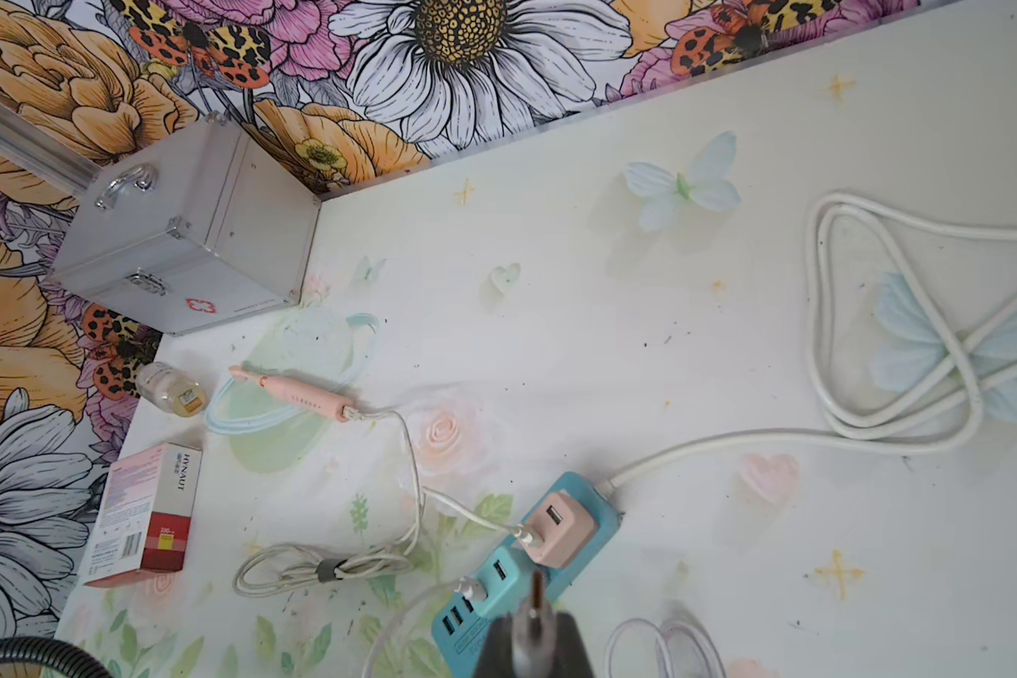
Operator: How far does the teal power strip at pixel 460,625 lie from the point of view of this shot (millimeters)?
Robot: 380mm.
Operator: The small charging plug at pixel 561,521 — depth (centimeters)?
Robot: 32.6cm.
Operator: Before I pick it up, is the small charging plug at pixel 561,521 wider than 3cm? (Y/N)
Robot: Y.
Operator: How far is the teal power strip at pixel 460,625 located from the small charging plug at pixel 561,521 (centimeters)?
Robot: 12.6cm.
